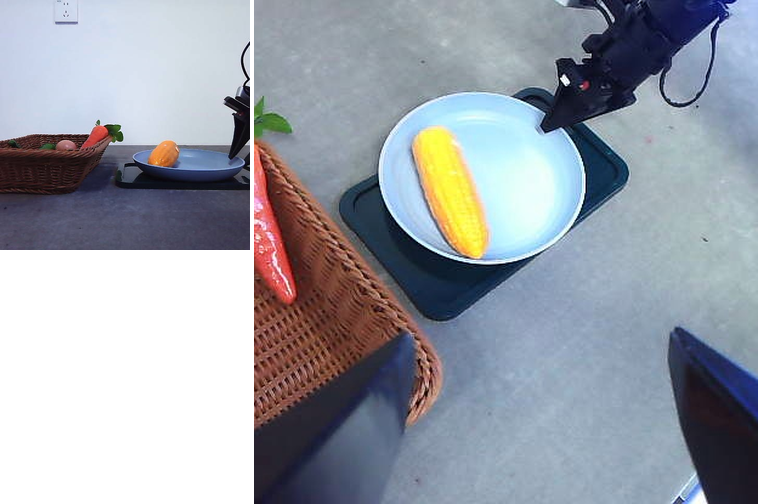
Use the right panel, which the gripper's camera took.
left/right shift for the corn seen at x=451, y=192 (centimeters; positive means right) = -8.8
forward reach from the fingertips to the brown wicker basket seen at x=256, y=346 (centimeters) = 27.3
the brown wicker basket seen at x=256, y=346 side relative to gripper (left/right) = left
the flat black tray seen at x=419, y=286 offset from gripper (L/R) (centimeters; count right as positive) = -11.3
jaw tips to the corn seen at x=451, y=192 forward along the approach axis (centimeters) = 38.6
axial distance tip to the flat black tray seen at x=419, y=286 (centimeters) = 34.0
